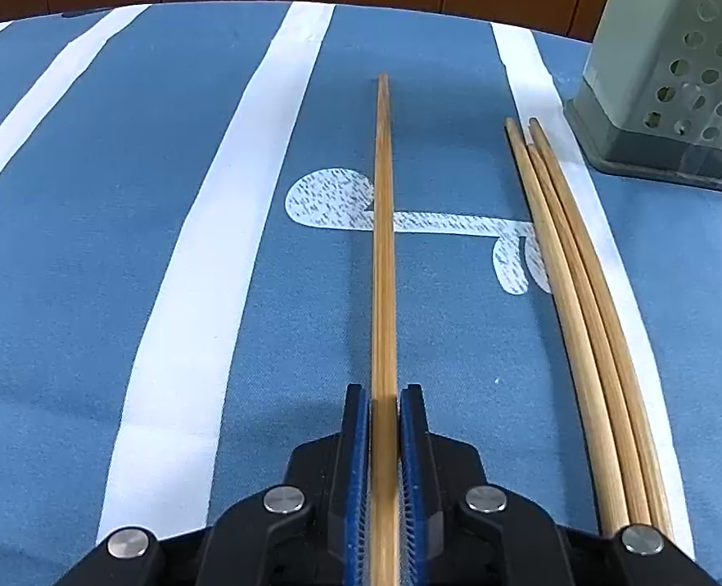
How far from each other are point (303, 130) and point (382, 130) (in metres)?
0.034

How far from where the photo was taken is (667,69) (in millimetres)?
164

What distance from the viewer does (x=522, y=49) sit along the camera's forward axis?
0.279m

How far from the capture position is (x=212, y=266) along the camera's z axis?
0.522 feet

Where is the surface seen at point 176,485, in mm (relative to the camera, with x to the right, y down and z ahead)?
(-47, 49, 116)

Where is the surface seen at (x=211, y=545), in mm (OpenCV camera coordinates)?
(-23, 38, 66)

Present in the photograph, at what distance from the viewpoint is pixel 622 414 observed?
0.131 meters

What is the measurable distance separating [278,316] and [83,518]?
8.2 cm

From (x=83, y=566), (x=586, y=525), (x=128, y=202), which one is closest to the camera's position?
(x=83, y=566)

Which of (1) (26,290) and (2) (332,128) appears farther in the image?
(2) (332,128)

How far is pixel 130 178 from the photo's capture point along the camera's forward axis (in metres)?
0.182

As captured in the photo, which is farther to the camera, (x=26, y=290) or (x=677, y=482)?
(x=26, y=290)

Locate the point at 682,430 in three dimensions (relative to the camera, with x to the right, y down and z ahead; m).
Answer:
(0.100, 0.045, 0.132)

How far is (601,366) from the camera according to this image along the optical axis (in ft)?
0.465

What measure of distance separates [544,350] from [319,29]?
225 mm

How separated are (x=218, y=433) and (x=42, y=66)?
25.7cm

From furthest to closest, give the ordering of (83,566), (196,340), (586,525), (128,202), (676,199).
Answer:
1. (676,199)
2. (128,202)
3. (196,340)
4. (586,525)
5. (83,566)

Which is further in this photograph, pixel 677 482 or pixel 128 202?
pixel 128 202

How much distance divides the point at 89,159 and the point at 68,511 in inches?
5.70

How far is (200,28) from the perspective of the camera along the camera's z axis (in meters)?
0.266

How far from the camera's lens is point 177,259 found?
0.159 m

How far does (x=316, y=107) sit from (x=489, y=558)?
199 millimetres

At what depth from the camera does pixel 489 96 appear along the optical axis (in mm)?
237
